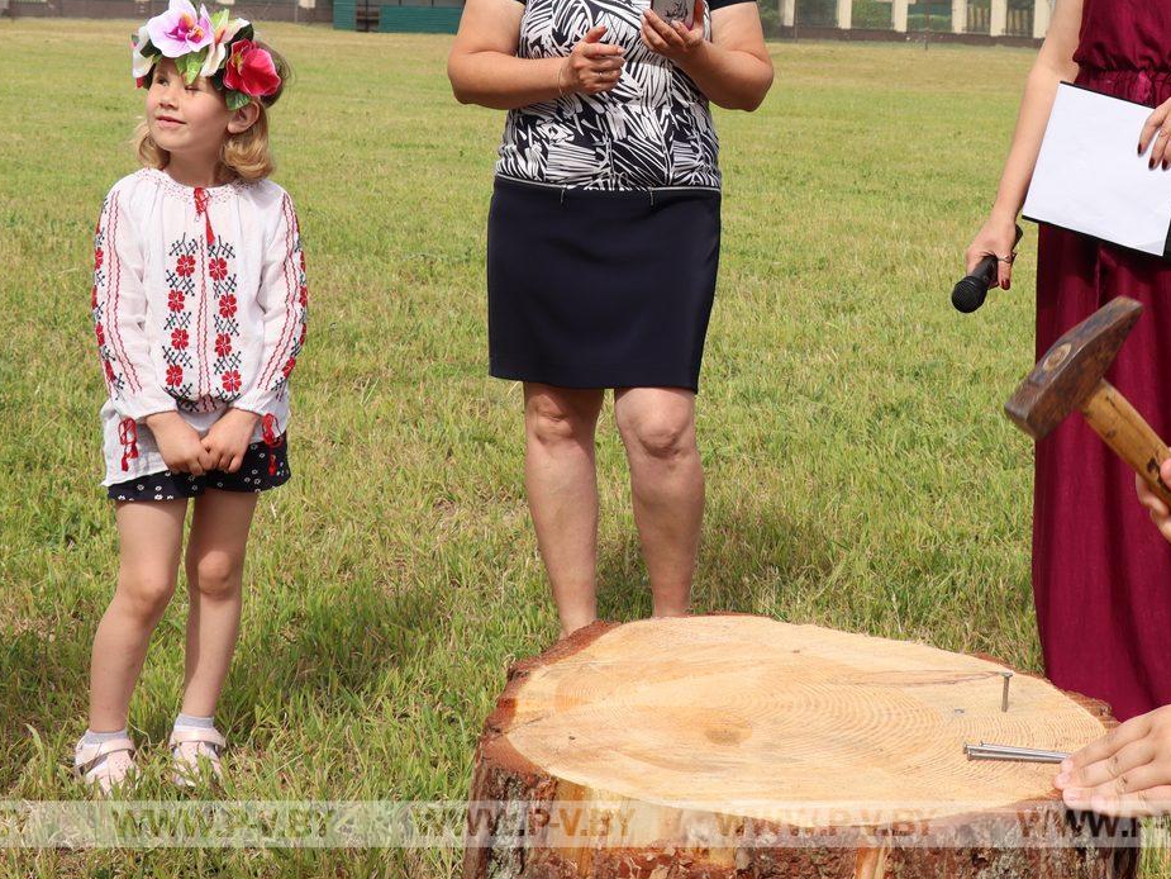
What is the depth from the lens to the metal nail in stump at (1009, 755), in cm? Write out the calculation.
Edge pixels: (963, 750), (1068, 757)
True size parallel to the image plane ~ 14.1 cm
Size in the image = sqrt((1068 - 963)**2 + (757 - 750)**2) = 105 px
Focal length ~ 1730 px
Distance = focal length * true size / size in the image = 1730 * 14.1 / 105 = 232.3 cm
